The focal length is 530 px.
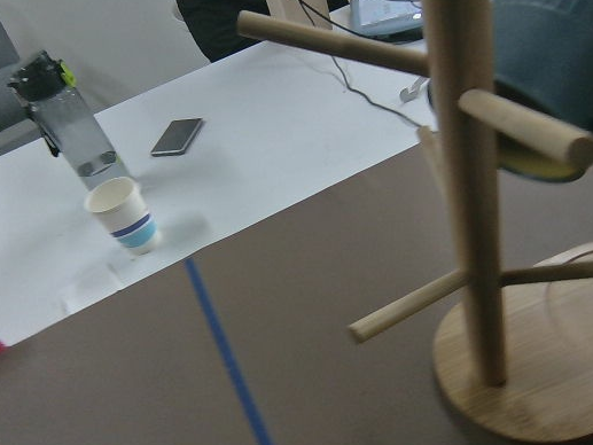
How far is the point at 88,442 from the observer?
42.6 centimetres

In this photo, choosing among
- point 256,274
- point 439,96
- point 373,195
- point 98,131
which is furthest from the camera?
point 98,131

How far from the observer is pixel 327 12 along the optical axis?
1.112 metres

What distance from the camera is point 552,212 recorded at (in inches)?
18.26

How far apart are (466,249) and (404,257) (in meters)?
0.207

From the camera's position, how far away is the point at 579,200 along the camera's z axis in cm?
46.7

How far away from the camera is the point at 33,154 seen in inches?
41.82

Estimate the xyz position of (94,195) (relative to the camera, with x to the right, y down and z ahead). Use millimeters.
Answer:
(-266, -35, 721)

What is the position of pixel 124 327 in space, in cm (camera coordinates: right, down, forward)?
(-16.2, 9.9, 50.8)

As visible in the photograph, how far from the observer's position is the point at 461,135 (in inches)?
8.88

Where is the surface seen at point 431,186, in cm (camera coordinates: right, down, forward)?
(13.7, -3.6, 53.5)

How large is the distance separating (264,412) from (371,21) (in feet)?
2.807

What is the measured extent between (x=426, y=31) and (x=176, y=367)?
35.1cm

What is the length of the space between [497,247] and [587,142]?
112 mm

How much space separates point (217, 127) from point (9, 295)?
16.63 inches

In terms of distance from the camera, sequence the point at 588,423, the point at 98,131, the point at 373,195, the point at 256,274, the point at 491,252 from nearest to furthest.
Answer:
1. the point at 491,252
2. the point at 588,423
3. the point at 256,274
4. the point at 373,195
5. the point at 98,131

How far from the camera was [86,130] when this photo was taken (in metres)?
0.800

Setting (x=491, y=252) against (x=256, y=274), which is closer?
(x=491, y=252)

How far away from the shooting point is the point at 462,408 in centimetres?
35.0

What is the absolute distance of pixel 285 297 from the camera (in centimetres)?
47.9

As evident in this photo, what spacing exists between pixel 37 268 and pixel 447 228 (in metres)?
0.595

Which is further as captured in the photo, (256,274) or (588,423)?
(256,274)

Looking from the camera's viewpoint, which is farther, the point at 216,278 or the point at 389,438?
the point at 216,278
